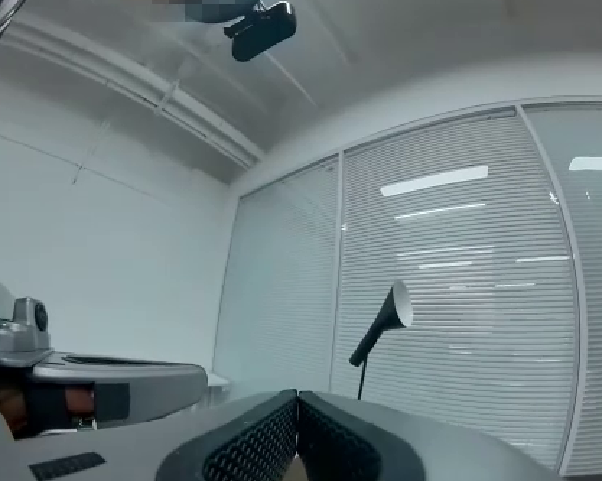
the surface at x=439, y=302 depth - 796 mm.
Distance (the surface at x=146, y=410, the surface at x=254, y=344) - 1367 mm.
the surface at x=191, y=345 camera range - 1448 mm.
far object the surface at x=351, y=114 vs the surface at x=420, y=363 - The surface at x=351, y=114.
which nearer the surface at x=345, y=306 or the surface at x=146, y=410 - The surface at x=146, y=410.
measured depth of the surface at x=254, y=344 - 1294 mm.
